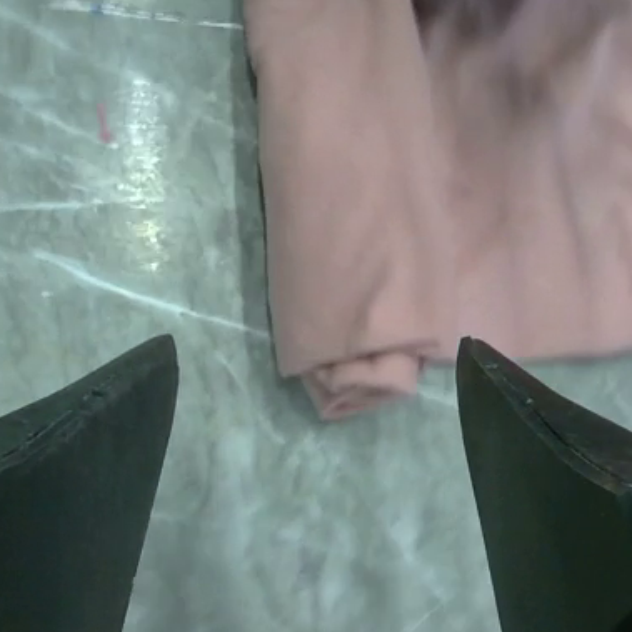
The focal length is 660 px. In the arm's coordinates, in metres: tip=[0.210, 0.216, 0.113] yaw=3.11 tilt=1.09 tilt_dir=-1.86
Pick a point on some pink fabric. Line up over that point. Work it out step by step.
Pink fabric: pixel (499, 134)
Where the gripper would land: (191, 362)
Offset right in the image ≈ 0.142 m
Offset up in the image ≈ 0.111 m
Image right, in the arm's axes = (cos(yaw), sin(yaw)) = (cos(3.11), sin(3.11)) = (-1.000, 0.032)
Image up, in the arm's axes = (-sin(yaw), cos(yaw)) = (-0.032, -1.000)
Move = offset right · image right + offset up · image up = 0.142 · (-1.000, 0.032) + 0.111 · (-0.032, -1.000) = (-0.146, -0.106) m
Target = tip + move = (0.210, 0.216) + (-0.146, -0.106) = (0.064, 0.110) m
Distance to move = √((-0.146)² + (-0.106)²) = 0.180 m
Lined up before moving (within 0.02 m)? 0.180 ≥ 0.02, so no
